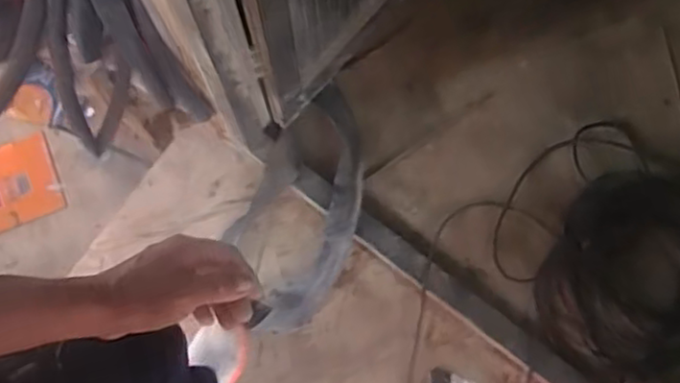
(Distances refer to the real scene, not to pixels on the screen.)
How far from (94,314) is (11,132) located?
57.59 inches

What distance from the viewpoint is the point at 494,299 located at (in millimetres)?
1223

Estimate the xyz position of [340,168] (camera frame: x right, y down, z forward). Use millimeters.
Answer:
(2, -44, 1302)

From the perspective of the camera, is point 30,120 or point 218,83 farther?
point 30,120

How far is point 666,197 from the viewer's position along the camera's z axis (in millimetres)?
1298

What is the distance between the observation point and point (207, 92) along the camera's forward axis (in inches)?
44.47

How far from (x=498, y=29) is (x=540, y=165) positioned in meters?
0.309

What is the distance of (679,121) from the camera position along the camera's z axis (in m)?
1.358

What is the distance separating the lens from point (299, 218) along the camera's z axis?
1304 millimetres

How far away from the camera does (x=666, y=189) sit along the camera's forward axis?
1.303 metres

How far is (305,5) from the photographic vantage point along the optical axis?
107.5 cm

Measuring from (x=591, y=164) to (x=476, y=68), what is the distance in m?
0.297

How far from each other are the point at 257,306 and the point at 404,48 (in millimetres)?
598

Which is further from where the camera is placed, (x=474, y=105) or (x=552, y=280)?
(x=474, y=105)

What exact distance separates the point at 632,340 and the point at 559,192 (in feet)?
0.971

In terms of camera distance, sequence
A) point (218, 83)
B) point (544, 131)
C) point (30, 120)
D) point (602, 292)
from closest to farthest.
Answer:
1. point (218, 83)
2. point (602, 292)
3. point (544, 131)
4. point (30, 120)

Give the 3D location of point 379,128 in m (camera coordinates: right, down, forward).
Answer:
(0.077, -0.124, 1.336)

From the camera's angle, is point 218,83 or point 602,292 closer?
point 218,83

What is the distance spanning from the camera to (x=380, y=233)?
4.155ft

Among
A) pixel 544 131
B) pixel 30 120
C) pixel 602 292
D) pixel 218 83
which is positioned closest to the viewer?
pixel 218 83

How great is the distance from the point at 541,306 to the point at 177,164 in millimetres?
743

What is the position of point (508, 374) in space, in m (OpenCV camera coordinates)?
(0.302, 0.328, 1.221)

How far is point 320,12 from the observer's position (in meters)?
1.142
